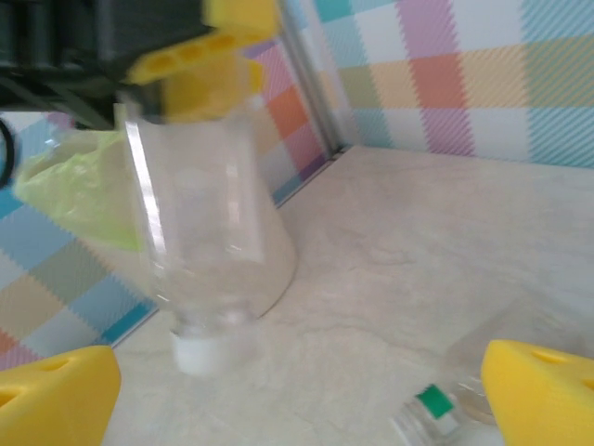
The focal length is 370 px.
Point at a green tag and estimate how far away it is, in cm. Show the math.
Location: (432, 397)
Edges: (427, 409), (443, 394)
Span in the image = sqrt((443 - 427)^2 + (409 - 394)^2) = 22 px
Real span ≈ 1.8 cm
Depth = focal length * real span / span in the image = 370 * 1.8 / 22 = 30.3 cm
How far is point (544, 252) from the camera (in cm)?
40.6
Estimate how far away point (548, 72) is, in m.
0.46
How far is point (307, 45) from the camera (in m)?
0.75
